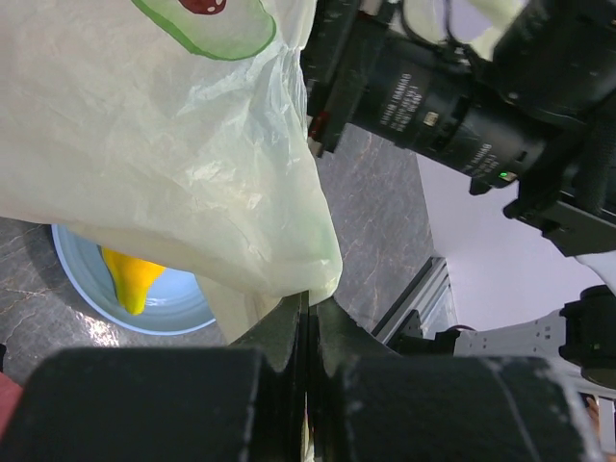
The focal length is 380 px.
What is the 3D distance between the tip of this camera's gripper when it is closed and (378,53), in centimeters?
11.8

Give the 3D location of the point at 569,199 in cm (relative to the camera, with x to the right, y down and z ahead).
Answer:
(13.8, -1.8, 20.1)

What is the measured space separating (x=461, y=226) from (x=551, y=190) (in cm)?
67.6

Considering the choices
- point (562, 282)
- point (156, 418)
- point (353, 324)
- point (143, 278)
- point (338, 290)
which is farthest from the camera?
point (562, 282)

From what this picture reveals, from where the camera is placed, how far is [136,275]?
0.27 m

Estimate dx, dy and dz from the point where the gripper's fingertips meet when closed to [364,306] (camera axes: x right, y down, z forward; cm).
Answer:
(8.5, 10.3, 47.1)

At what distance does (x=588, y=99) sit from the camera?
6.81 inches

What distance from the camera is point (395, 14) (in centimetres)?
19.0

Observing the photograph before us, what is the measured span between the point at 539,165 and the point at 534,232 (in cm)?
64.3

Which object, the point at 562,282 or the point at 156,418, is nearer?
the point at 156,418

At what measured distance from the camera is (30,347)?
0.868 ft

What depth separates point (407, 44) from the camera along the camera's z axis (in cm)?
20.4

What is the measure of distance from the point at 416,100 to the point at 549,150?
0.08 metres

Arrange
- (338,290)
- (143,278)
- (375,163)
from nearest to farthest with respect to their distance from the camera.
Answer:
(143,278)
(338,290)
(375,163)

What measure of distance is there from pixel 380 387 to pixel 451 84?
20.7 centimetres

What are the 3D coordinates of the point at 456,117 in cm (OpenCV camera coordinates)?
(7.8, -6.3, 20.5)

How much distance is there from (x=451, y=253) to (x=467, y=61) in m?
0.75

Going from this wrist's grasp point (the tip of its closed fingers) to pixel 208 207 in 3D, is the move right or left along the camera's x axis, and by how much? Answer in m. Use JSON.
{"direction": "left", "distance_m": 0.031}

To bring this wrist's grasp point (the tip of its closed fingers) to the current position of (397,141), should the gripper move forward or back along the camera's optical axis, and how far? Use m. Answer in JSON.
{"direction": "forward", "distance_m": 0.075}

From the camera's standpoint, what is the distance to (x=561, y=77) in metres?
0.17

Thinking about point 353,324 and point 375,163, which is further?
point 375,163

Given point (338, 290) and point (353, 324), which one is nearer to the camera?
point (353, 324)

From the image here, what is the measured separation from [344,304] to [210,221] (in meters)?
0.48

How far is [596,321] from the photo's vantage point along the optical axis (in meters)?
0.38

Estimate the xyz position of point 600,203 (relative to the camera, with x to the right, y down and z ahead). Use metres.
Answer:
(0.152, -0.015, 0.198)

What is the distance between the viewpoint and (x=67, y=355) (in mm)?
33

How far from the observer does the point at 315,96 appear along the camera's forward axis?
0.21 meters
